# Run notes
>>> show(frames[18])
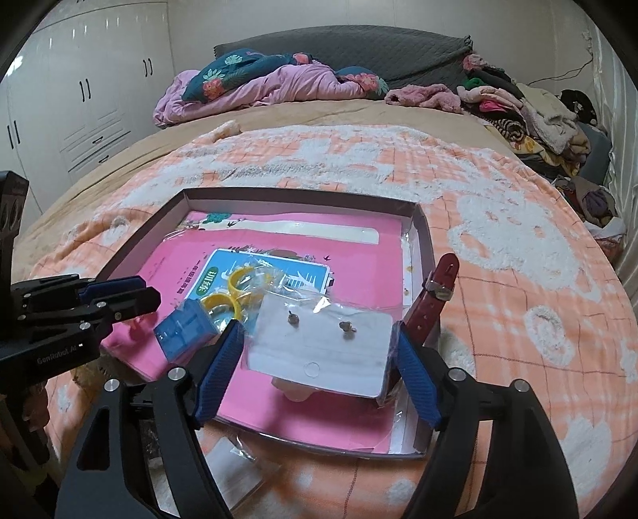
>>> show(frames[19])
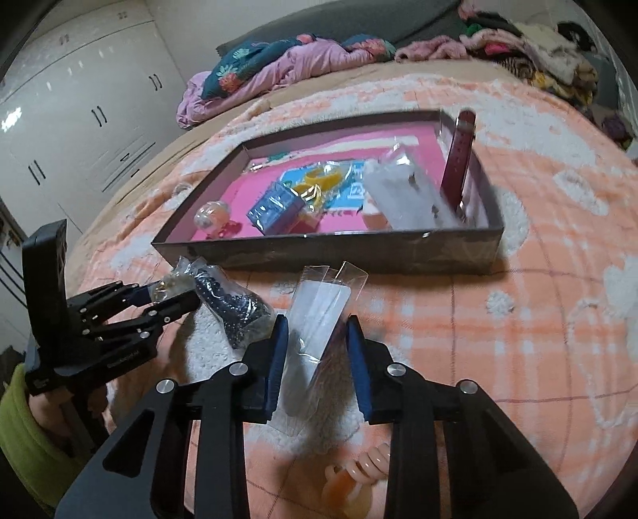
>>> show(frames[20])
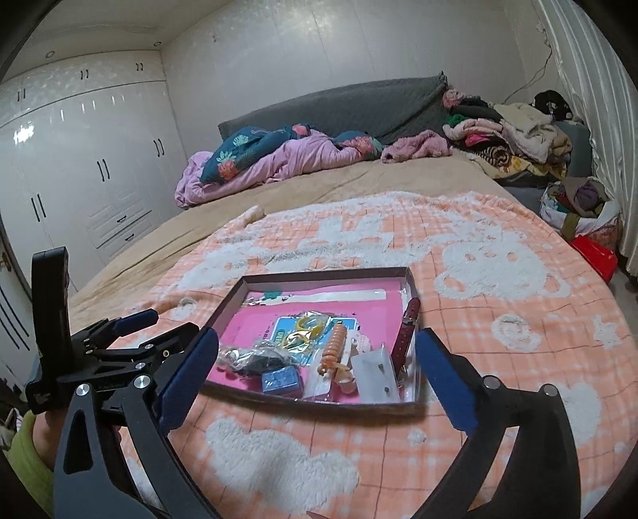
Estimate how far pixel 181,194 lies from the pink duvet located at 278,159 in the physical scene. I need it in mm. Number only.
788
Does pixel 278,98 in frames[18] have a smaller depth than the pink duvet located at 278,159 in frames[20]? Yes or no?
yes
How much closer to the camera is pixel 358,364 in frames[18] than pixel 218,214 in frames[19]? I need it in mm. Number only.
123
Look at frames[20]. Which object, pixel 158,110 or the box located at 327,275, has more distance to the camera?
pixel 158,110
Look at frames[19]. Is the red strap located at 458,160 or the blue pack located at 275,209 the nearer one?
red strap
